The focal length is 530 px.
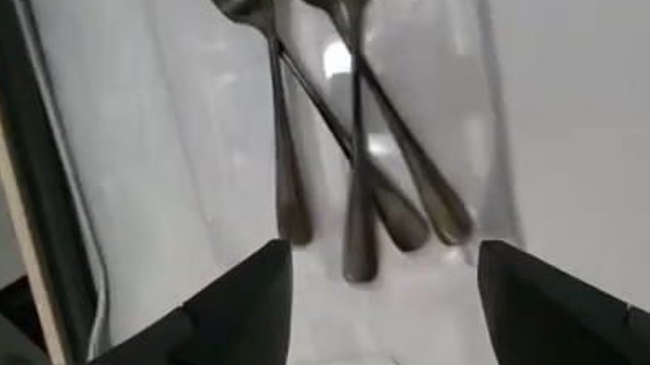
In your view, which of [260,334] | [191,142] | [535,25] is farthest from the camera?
[191,142]

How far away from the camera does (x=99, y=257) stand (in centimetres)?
31.1

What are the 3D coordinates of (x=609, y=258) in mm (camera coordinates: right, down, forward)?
(137, 37, 253)

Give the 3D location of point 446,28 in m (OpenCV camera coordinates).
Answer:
(0.057, -0.072, 0.247)

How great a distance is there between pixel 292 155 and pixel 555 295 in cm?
20.0

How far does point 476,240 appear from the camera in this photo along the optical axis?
0.866 feet

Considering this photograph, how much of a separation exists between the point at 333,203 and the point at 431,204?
5.0 centimetres

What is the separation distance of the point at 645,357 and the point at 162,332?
0.058 metres

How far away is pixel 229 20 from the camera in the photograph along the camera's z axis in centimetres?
26.9

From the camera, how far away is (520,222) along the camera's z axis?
0.258 m

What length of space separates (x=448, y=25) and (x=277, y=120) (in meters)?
0.094

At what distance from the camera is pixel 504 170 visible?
255mm

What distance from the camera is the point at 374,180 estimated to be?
0.268m

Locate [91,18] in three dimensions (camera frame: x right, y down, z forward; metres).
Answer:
(-0.123, -0.087, 0.281)

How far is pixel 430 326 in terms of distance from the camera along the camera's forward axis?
27.8 cm

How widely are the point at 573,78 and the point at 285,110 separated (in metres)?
0.137

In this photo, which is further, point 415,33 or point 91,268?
point 91,268

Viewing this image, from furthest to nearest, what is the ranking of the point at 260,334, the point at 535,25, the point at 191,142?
the point at 191,142 → the point at 535,25 → the point at 260,334

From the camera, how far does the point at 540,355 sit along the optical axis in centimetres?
8.1

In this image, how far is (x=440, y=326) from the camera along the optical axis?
0.909 ft

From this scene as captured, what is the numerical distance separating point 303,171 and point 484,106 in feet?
0.314

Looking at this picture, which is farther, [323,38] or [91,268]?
[91,268]
